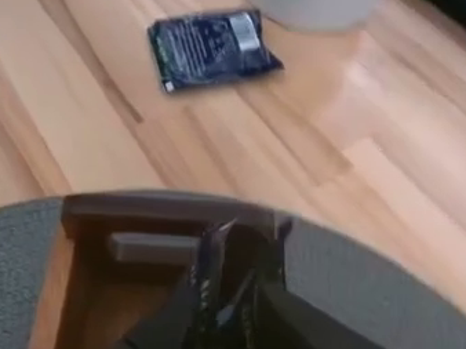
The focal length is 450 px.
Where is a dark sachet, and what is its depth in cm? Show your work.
Location: (208, 47)
Edge pixels: (157, 58), (261, 38)
Size in pixels = √((261 − 157)² + (58 − 38)²) = 106 px
Physical size ≈ 6.4 cm
Distance = focal length × physical size / size in pixels = 450 × 6.4 / 106 = 27.2 cm
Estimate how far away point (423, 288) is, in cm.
20.5
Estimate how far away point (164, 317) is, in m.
0.083
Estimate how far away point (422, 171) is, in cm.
24.4
